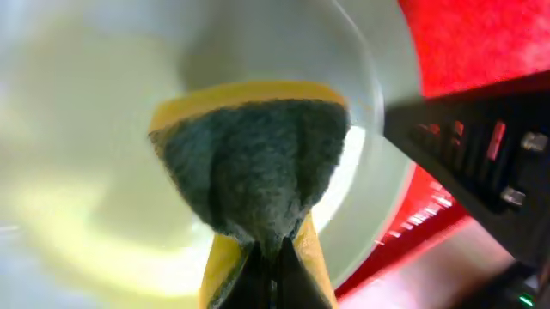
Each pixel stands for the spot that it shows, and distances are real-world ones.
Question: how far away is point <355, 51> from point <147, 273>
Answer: 13.2 centimeters

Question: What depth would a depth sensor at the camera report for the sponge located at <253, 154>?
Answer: 7.4 centimeters

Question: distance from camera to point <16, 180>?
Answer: 9.0 centimeters

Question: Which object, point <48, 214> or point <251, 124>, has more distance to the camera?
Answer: Point <48, 214>

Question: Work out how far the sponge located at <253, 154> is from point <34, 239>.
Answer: 8.9 centimeters

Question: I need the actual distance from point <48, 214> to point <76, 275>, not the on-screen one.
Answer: 2.9 centimeters

